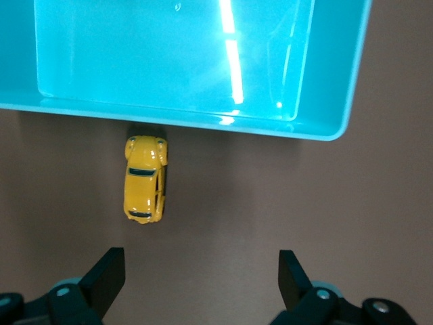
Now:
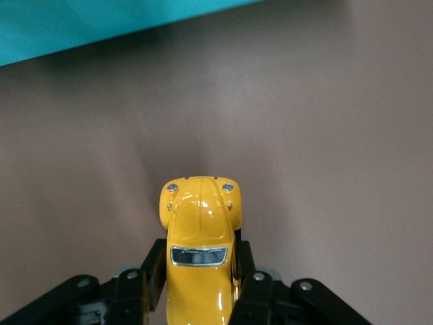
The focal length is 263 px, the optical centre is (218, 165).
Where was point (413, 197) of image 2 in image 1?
[301, 261]
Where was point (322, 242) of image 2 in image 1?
[238, 273]
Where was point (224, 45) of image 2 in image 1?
[214, 135]
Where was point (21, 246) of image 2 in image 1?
[31, 222]
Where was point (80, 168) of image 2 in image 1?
[91, 183]
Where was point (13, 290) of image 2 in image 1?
[16, 250]
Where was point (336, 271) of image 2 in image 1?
[241, 293]
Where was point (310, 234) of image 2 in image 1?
[232, 267]
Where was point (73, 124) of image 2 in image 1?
[95, 152]
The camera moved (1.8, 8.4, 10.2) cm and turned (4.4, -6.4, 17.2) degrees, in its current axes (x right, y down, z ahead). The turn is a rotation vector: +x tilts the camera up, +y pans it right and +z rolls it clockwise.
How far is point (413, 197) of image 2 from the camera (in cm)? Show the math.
Match in image 1: (301, 261)
Lens distortion: small
Without the rotation = (301, 261) rotated by (-4.4, 6.4, -17.2) degrees = (368, 254)
Parallax in y = 254 - 197 = 57 px
Pixels from centre = 254 - 165 = 89 px
Depth = (focal length × move down - pixels from centre × move ahead) / parallax = (263 × 8.4 - 89 × 10.2) / 57 = (2209.2 - 907.8) / 57 = 1301.4 / 57 = 22.8 cm
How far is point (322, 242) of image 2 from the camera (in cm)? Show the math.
Match in image 1: (238, 273)
Lens distortion: small
Without the rotation = (238, 273) rotated by (-4.4, 6.4, -17.2) degrees = (305, 284)
Parallax in y = 284 - 242 = 42 px
Pixels from centre = 284 - 165 = 119 px
Depth = (focal length × move down - pixels from centre × move ahead) / parallax = (263 × 8.4 - 119 × 10.2) / 42 = (2209.2 - 1213.8) / 42 = 995.4 / 42 = 23.7 cm
